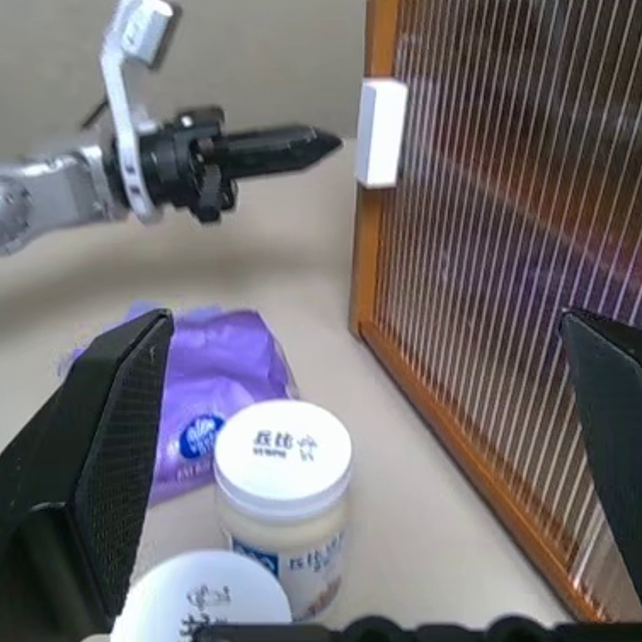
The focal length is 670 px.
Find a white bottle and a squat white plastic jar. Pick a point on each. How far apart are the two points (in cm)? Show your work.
White bottle: pixel (196, 588), depth ≈ 20.1 cm
Squat white plastic jar: pixel (280, 448), depth ≈ 25.3 cm
Difference in the image plane ≈ 3.8 cm
Depth difference = 25.3 - 20.1 = 5.2 cm
Straight-line distance = √(difference in the image plane² + depth difference²) = √(3.8² + 5.2²) = 6.4 cm
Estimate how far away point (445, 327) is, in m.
0.36
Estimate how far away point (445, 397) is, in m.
0.37
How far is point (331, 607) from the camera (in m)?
0.29
